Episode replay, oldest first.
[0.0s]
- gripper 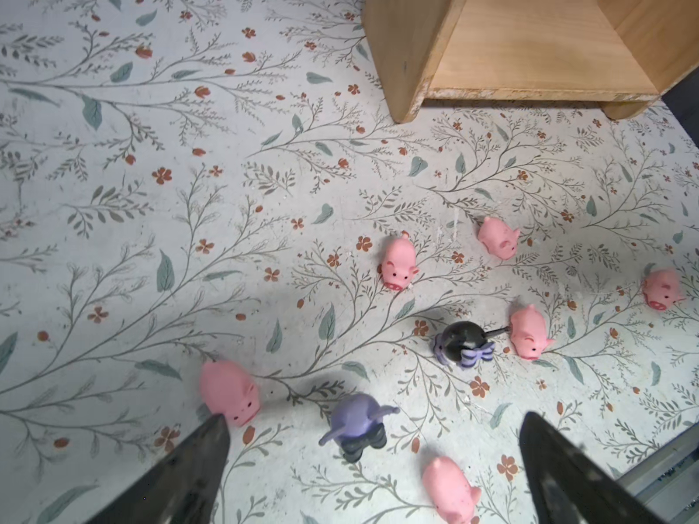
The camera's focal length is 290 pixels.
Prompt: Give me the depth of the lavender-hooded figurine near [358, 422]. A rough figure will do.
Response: 8 inches

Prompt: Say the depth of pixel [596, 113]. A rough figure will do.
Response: 18 inches

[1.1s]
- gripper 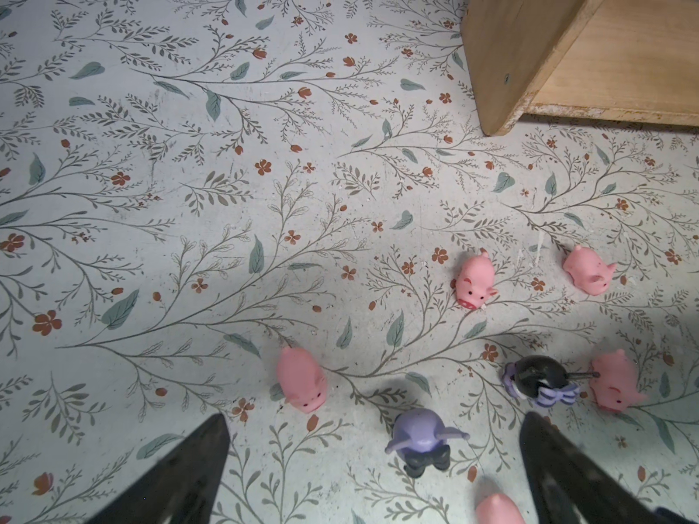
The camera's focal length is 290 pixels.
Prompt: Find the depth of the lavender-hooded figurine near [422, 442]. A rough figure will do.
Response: 7 inches

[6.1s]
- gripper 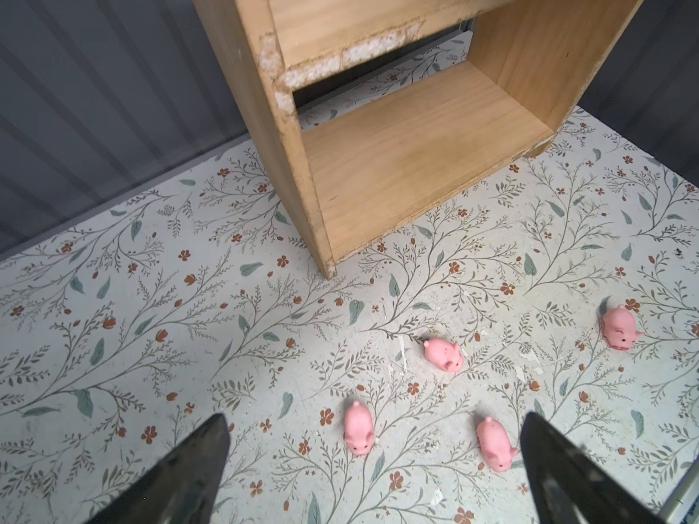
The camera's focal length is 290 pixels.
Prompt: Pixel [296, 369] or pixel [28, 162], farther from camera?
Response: pixel [28, 162]

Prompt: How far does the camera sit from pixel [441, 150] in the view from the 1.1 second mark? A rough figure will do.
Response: 13 inches

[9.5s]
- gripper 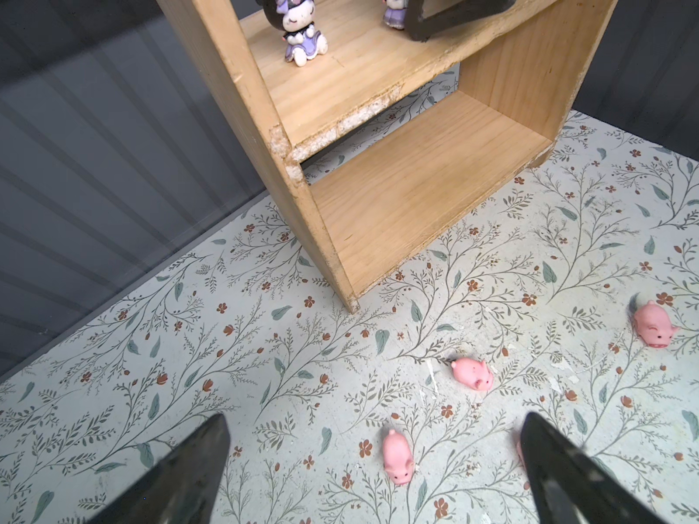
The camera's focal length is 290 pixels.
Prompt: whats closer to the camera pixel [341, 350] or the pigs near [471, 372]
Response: the pigs near [471, 372]

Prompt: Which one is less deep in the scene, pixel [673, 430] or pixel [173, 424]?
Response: pixel [673, 430]

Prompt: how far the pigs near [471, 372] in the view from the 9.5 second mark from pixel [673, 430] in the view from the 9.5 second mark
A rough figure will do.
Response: 8 inches

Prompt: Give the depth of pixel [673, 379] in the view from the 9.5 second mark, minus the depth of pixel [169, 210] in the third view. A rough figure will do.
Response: -7 inches

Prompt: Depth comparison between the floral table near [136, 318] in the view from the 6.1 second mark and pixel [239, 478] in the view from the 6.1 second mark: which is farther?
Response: the floral table near [136, 318] in the view from the 6.1 second mark

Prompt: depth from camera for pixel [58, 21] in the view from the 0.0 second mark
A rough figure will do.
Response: 13 inches

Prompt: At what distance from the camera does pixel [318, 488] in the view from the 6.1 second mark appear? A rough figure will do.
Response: 12 inches

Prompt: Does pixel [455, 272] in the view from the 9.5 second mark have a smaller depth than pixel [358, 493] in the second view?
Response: no

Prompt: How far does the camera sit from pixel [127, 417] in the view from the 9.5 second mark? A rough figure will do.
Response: 17 inches

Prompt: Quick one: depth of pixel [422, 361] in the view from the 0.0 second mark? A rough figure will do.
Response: 11 inches

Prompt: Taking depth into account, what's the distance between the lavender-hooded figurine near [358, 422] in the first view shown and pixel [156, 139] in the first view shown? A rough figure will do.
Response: 12 inches

